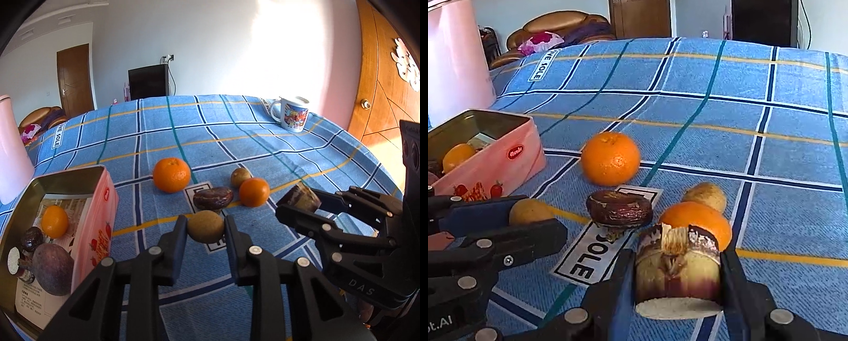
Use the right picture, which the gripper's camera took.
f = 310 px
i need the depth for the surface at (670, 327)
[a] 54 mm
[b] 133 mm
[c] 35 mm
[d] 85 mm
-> b
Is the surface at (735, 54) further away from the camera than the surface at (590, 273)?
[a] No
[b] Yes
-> b
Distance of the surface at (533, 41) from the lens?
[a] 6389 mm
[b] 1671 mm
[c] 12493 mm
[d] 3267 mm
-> d
